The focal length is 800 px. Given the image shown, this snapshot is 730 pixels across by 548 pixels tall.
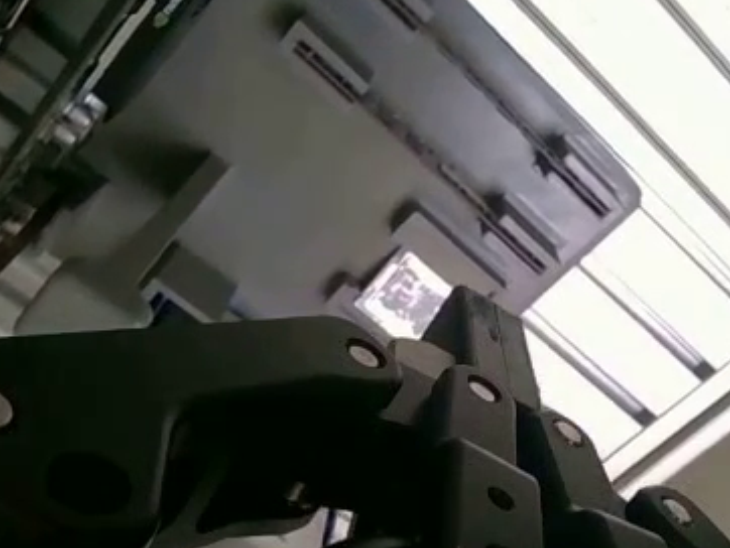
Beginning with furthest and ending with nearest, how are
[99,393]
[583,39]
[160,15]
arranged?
[583,39] > [160,15] > [99,393]

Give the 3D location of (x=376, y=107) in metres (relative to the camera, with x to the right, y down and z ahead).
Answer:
(0.005, -0.068, 0.340)

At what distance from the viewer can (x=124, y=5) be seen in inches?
10.31

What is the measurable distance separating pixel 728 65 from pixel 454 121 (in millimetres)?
117

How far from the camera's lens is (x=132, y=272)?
0.253m

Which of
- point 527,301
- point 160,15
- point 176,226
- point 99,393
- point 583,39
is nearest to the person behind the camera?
point 99,393

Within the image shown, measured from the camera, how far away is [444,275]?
1.191 feet

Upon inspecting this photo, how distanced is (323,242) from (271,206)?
28 millimetres

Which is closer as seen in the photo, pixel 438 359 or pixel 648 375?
pixel 438 359

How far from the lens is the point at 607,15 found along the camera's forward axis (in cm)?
32.3

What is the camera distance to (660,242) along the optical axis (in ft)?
1.183

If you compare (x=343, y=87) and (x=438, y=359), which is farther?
(x=343, y=87)

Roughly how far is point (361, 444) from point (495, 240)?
0.258m

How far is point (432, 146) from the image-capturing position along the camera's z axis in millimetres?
344

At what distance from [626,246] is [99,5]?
24.6 centimetres

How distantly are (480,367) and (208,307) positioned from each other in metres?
0.242

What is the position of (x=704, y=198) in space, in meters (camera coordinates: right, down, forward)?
(0.154, -0.035, 0.352)

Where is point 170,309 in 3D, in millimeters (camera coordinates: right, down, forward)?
(-82, 16, 351)

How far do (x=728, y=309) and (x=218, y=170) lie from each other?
0.807 ft

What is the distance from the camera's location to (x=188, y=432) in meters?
0.092

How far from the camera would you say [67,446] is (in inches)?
3.01

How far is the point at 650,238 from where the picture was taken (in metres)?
0.360

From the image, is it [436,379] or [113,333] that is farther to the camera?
[436,379]
